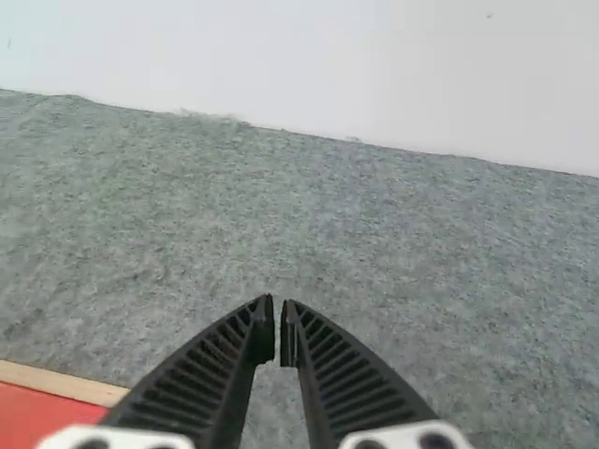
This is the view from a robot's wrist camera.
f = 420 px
Measured from the camera, point x=135, y=336 is 25.7cm away.
From the look of it, point x=156, y=62 is 45.7cm from the camera.
Between point x=585, y=411 and point x=19, y=134, the nearer to the camera turns out to be point x=585, y=411.
The range from the camera to point x=152, y=145 is 42.8cm.
The distance between the lens and point x=468, y=30 is 36.5cm.
The photo places point x=386, y=23 at a depth of 37.6cm.
